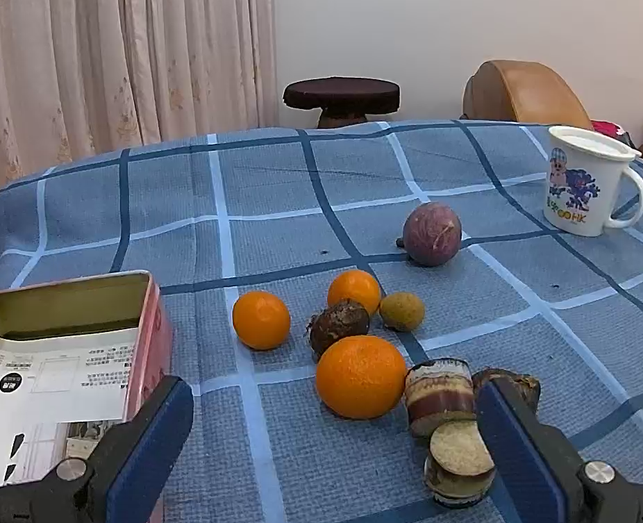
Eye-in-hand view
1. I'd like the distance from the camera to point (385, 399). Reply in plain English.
Close to 203 millimetres.
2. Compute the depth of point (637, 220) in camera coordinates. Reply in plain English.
That's 347 millimetres.
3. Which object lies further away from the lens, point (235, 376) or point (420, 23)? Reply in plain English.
Looks like point (420, 23).
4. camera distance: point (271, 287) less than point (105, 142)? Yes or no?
yes
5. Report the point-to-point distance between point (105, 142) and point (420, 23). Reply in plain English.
Around 1908 millimetres.
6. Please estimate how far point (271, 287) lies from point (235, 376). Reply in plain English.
roughly 95 millimetres
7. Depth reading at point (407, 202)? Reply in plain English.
Maybe 443 millimetres.
